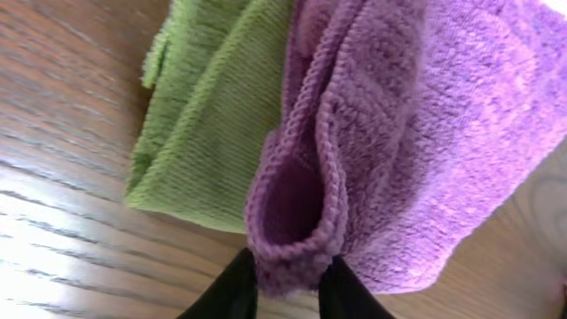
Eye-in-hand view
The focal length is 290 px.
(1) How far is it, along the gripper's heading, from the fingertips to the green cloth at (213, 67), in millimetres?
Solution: 32 mm.
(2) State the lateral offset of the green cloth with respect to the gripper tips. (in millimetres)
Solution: 24 mm to the left.
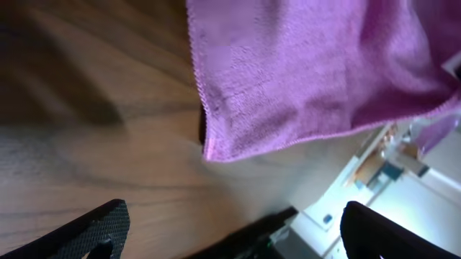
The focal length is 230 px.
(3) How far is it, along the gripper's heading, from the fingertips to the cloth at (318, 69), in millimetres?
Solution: 121 mm.
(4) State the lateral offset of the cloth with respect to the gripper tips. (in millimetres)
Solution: 70 mm to the right.
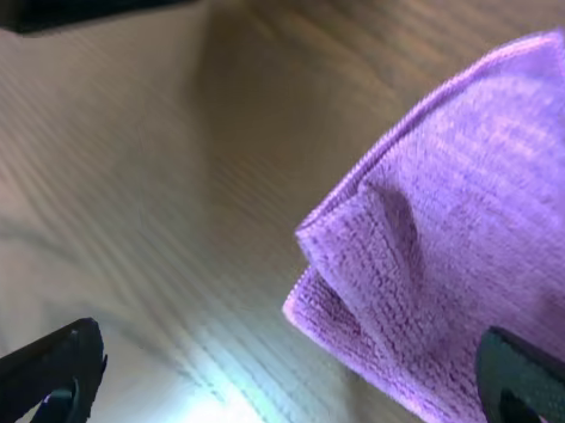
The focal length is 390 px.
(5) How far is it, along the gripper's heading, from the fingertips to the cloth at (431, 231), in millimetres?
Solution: 83 mm.
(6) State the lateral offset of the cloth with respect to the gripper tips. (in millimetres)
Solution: 65 mm to the right.
